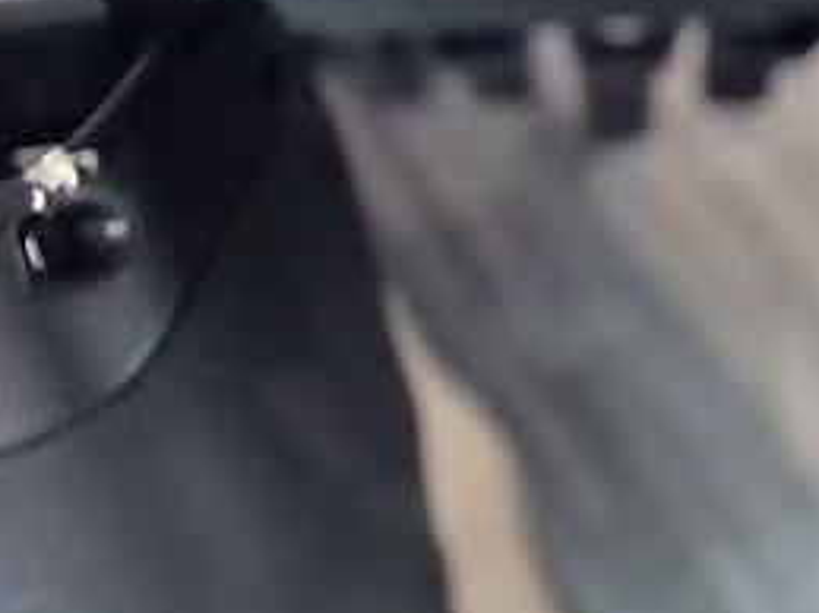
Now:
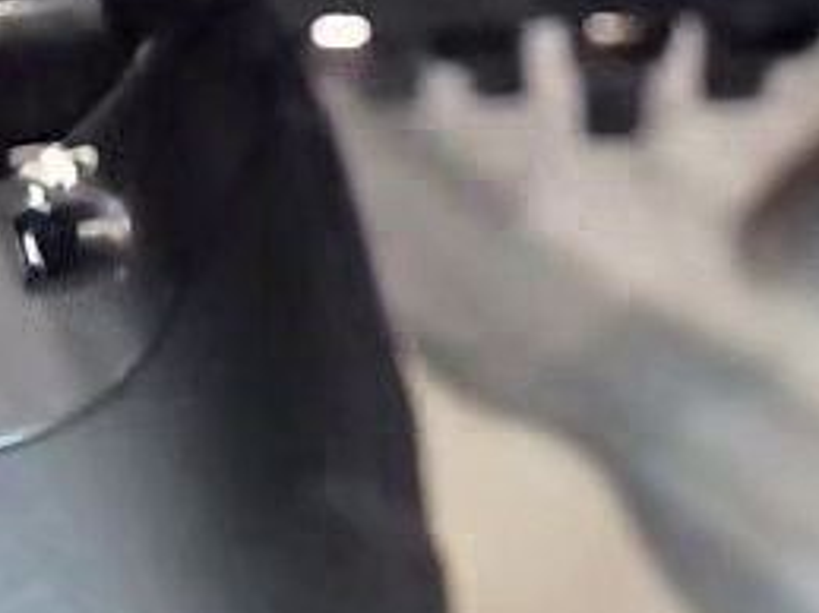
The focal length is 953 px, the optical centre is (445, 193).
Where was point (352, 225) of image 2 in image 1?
on the gripper
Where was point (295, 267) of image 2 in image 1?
on the gripper
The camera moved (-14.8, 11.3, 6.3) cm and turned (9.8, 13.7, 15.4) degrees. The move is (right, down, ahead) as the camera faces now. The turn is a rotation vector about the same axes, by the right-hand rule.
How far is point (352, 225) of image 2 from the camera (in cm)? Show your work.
Match in image 1: it moves with the camera, so can't triangulate
Depth by eye ≈ 8.5 cm
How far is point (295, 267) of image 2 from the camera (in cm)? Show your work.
Match in image 1: it moves with the camera, so can't triangulate
Depth by eye ≈ 7.0 cm
